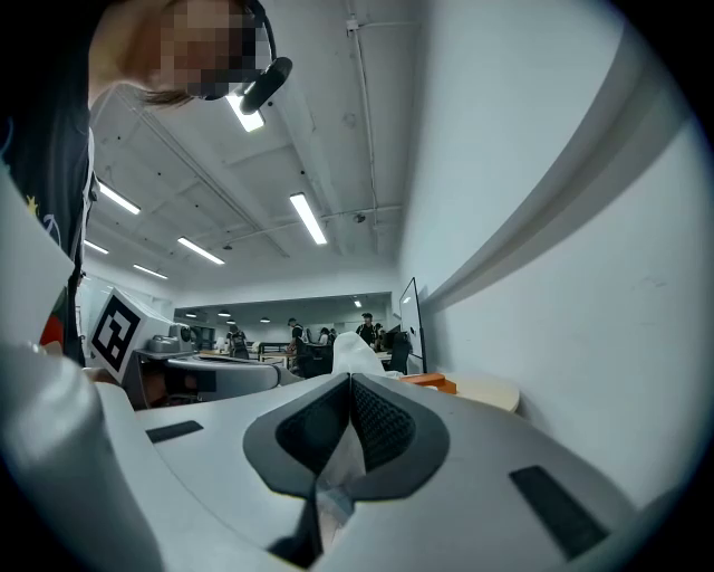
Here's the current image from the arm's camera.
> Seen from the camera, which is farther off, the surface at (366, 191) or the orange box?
The surface at (366, 191)
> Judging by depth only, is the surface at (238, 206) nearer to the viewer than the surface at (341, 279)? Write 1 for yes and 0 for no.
1
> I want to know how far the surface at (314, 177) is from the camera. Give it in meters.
2.0 m
